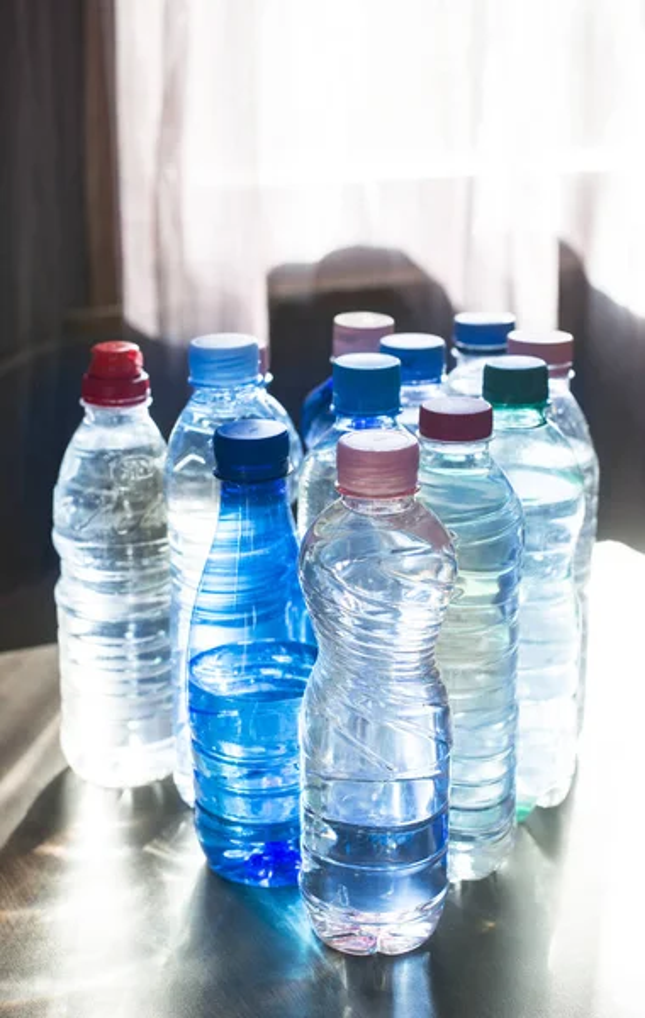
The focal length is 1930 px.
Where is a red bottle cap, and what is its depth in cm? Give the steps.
Position in the image: (116, 375)
Edge pixels: (107, 406), (124, 343)
Apparent span = sqrt((124 - 107)**2 + (406 - 343)**2) = 65 px
Real span ~ 2.9 cm
Distance = focal length * real span / apparent span = 1930 * 2.9 / 65 = 86.1 cm
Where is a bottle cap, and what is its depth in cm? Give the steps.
Position in the image: (377, 464)
Edge pixels: (336, 465), (418, 462)
Apparent span = sqrt((418 - 336)**2 + (465 - 462)**2) = 82 px
Real span ~ 3.1 cm
Distance = focal length * real span / apparent span = 1930 * 3.1 / 82 = 73.0 cm
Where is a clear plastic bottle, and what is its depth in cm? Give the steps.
Position in the image: (377, 706)
Edge pixels: (372, 950), (377, 431)
Apparent span = sqrt((377 - 372)**2 + (950 - 431)**2) = 519 px
Real span ~ 21.0 cm
Distance = focal length * real span / apparent span = 1930 * 21.0 / 519 = 78.1 cm
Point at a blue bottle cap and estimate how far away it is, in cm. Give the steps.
Position in the image: (252, 450)
Edge pixels: (214, 452), (287, 448)
Apparent span = sqrt((287 - 214)**2 + (452 - 448)**2) = 73 px
Real span ~ 3.0 cm
Distance = focal length * real span / apparent span = 1930 * 3.0 / 73 = 79.3 cm
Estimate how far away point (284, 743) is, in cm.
82.0
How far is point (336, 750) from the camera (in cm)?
78.6
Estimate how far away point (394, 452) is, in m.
0.734
